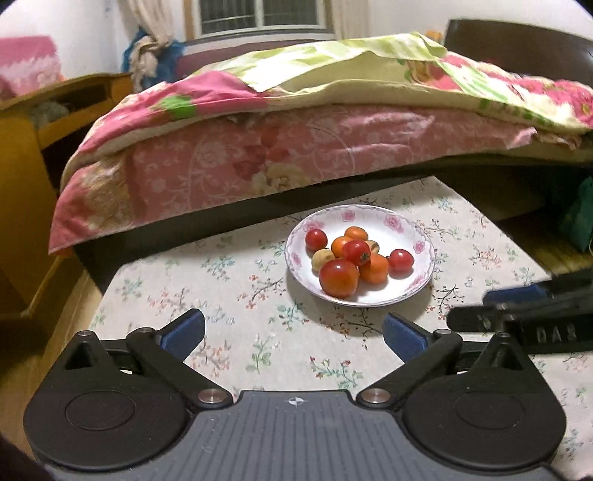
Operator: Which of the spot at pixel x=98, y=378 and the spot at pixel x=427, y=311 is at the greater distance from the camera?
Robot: My answer is the spot at pixel x=427, y=311.
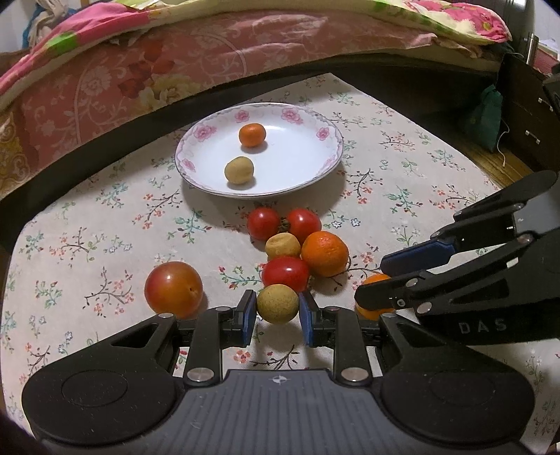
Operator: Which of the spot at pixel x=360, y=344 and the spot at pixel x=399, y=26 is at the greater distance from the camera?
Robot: My answer is the spot at pixel x=399, y=26.
